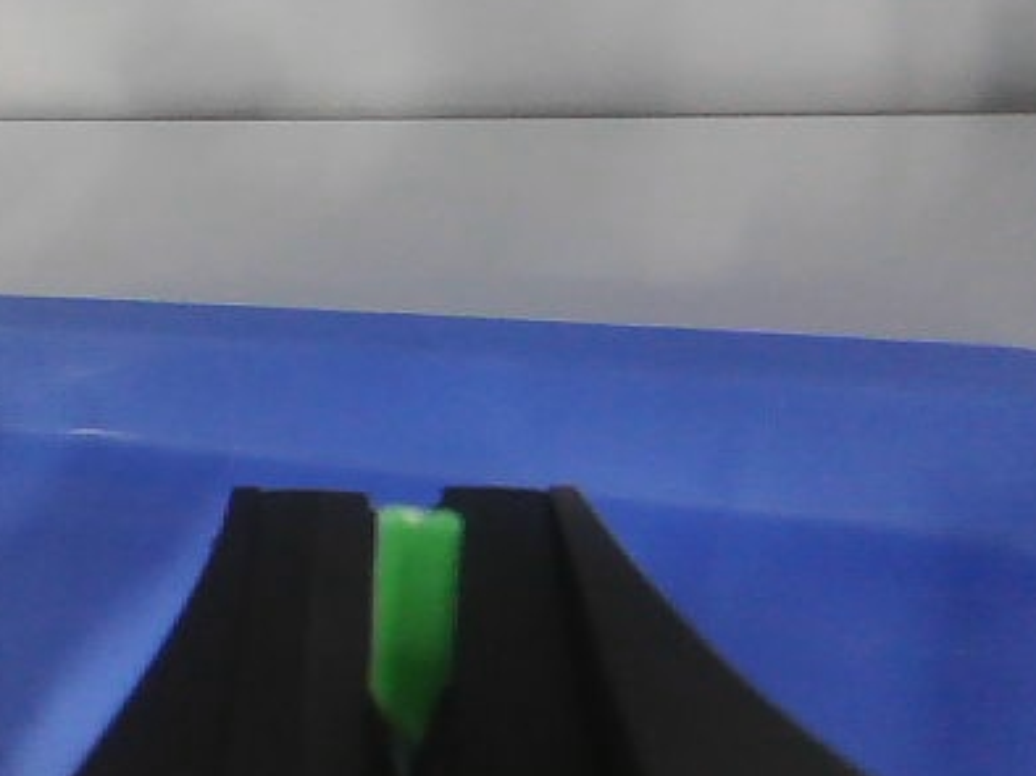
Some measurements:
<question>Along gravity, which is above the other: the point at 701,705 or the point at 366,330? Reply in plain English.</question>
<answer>Of the point at 701,705 and the point at 366,330, the point at 701,705 is higher.</answer>
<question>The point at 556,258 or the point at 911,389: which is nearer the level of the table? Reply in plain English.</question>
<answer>The one that's lower is the point at 556,258.</answer>
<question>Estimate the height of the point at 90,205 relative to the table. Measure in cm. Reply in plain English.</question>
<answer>The point at 90,205 is 0.0 cm above the table.</answer>
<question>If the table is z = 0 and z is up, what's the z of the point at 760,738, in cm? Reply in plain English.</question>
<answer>The point at 760,738 is 15.3 cm above the table.</answer>
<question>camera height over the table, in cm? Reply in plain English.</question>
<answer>The lens's height over the table is 22.1 cm.</answer>
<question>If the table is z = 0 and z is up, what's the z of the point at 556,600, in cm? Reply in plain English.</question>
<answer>The point at 556,600 is 14.6 cm above the table.</answer>
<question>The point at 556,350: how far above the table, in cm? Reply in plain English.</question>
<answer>The point at 556,350 is 3.3 cm above the table.</answer>
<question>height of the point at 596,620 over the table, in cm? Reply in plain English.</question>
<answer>Relative to the table, the height of the point at 596,620 is 14.9 cm.</answer>
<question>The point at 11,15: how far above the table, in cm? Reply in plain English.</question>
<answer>Measured up from the table, the point at 11,15 is at 4.4 cm.</answer>
